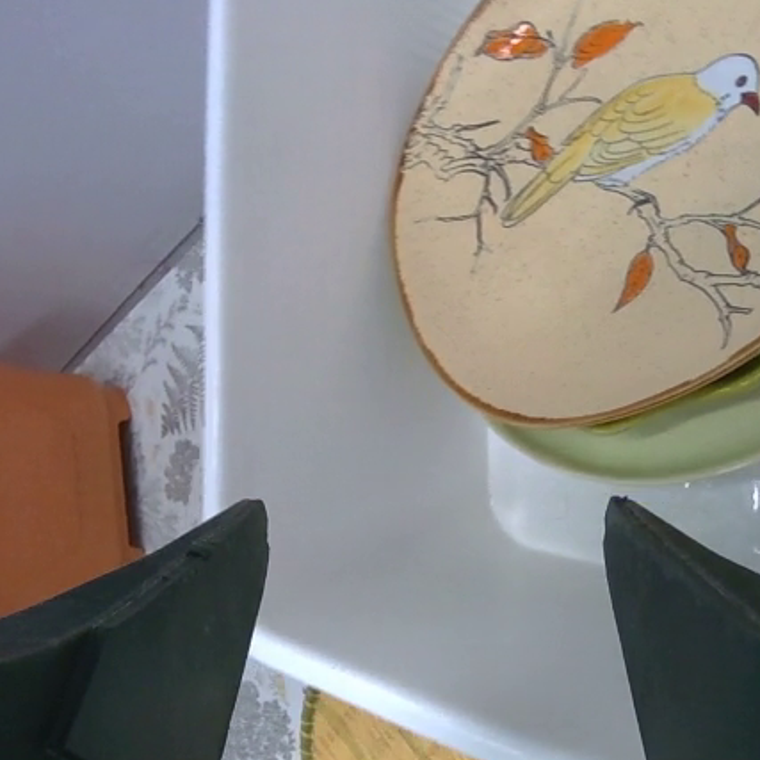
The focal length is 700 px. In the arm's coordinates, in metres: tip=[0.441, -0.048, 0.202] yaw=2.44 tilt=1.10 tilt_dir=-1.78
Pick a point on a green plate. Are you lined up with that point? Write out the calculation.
Green plate: at (723, 426)
Where the gripper would land if lowered straight down: (753, 481)
Error right in the picture ≈ 0.017 m, ignoring height (the point only appears left of the landing spot because of the viewpoint)
Error up in the picture ≈ 0.021 m
Picture right, in the arm's axes = (cos(yaw), sin(yaw)) = (cos(2.44), sin(2.44)) = (-0.764, 0.645)
Picture up, in the arm's axes = (-sin(yaw), cos(yaw)) = (-0.645, -0.764)
Move = error right * picture right + error up * picture up = 0.017 * (-0.764, 0.645) + 0.021 * (-0.645, -0.764) = (-0.027, -0.005) m
New position = tip + move = (0.441, -0.048) + (-0.027, -0.005) = (0.414, -0.053) m
Length of the move = sqrt((-0.027)^2 + (-0.005)^2) = 0.027 m
Lined up (within 0.02 m)? 0.027 >= 0.02, so no
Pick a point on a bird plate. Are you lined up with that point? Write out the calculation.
Bird plate: at (648, 175)
Where the gripper would land if lowered straight down: (753, 481)
Error right in the picture ≈ -0.006 m
Error up in the picture ≈ 0.108 m
Picture right, in the arm's axes = (cos(yaw), sin(yaw)) = (cos(2.44), sin(2.44)) = (-0.764, 0.645)
Picture up, in the arm's axes = (-sin(yaw), cos(yaw)) = (-0.645, -0.764)
Move = error right * picture right + error up * picture up = -0.006 * (-0.764, 0.645) + 0.108 * (-0.645, -0.764) = (-0.065, -0.086) m
New position = tip + move = (0.441, -0.048) + (-0.065, -0.086) = (0.376, -0.134) m
Length of the move = sqrt((-0.065)^2 + (-0.086)^2) = 0.108 m
Lined up (within 0.02 m)? 0.108 >= 0.02, so no
